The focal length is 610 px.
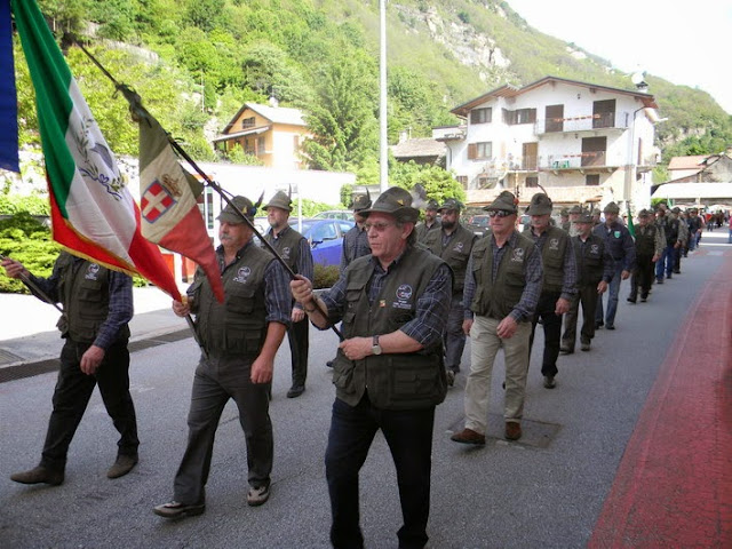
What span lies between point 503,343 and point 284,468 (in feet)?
6.92

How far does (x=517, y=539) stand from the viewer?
3654 millimetres

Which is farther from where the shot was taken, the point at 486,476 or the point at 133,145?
the point at 133,145

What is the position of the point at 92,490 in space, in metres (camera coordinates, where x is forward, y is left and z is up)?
(4.27, 1.91, -1.51)

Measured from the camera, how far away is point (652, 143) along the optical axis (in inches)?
2386

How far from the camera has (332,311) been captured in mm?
3430

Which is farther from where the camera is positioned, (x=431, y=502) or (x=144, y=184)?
(x=431, y=502)

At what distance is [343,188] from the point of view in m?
43.6

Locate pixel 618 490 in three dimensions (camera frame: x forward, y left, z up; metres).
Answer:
(4.31, -1.78, -1.52)

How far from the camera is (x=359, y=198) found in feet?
24.4

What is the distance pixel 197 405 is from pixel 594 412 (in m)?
4.00

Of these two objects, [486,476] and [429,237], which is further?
[429,237]

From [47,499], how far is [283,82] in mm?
73354

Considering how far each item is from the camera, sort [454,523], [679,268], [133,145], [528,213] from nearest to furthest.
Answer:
[454,523], [528,213], [133,145], [679,268]

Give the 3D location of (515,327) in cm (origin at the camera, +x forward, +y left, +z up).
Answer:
(496, -121, -43)

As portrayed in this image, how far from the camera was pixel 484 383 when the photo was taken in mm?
5035

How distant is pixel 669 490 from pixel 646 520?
1.90 feet

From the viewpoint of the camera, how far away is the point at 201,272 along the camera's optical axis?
4.13m

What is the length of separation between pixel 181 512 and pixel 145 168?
2160 mm

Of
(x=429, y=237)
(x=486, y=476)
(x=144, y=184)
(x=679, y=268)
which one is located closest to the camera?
(x=144, y=184)

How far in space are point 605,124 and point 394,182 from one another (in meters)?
18.5

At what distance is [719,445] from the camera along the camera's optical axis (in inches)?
203

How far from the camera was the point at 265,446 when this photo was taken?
162 inches
